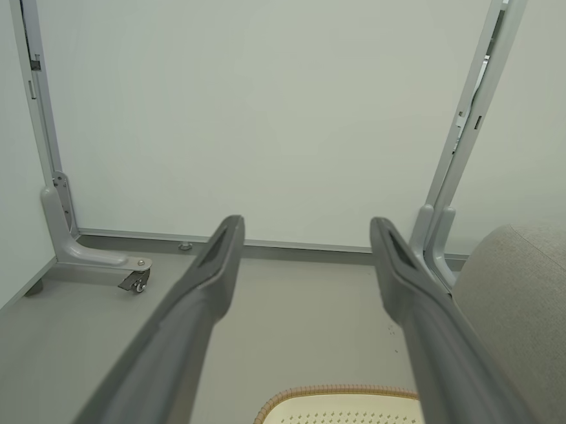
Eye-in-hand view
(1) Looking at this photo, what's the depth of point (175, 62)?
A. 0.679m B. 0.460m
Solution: A.
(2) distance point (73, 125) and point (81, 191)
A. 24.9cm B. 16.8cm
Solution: B.
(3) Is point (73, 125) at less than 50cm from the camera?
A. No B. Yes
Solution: A.
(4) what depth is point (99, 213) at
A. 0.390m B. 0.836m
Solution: B.
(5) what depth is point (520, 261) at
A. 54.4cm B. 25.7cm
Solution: A.
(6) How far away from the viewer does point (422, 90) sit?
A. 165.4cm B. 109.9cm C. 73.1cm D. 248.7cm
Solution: C.
